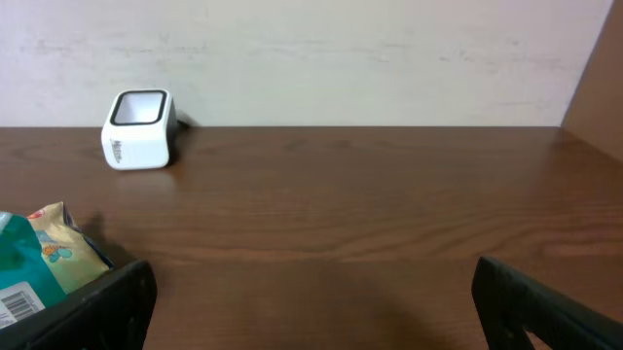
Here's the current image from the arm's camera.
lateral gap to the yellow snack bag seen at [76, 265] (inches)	7.3 to the left
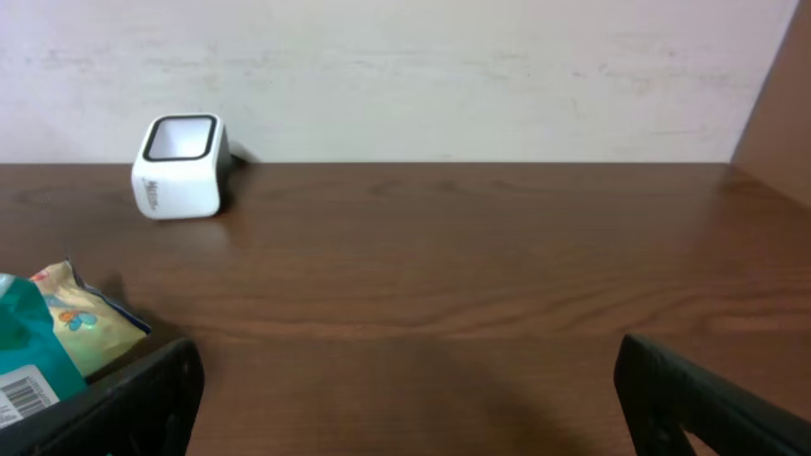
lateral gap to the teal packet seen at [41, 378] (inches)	6.4 to the left
